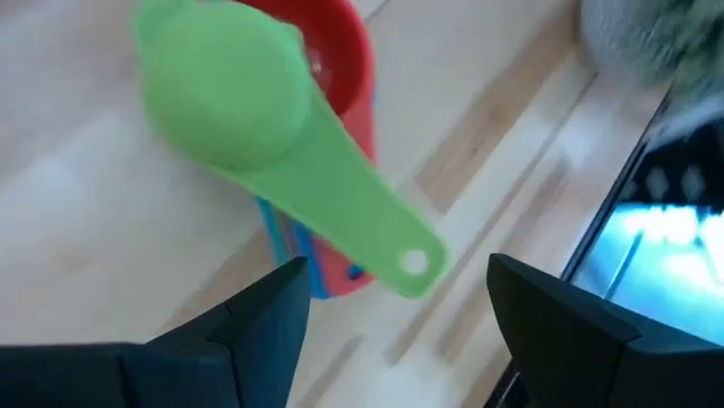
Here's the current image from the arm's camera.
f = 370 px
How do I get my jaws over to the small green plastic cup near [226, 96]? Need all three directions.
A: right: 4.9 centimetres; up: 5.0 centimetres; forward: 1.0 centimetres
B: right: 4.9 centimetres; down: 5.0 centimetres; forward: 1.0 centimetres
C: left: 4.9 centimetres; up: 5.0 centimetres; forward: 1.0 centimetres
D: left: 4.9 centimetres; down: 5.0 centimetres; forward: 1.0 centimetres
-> C: left: 4.9 centimetres; up: 5.0 centimetres; forward: 1.0 centimetres
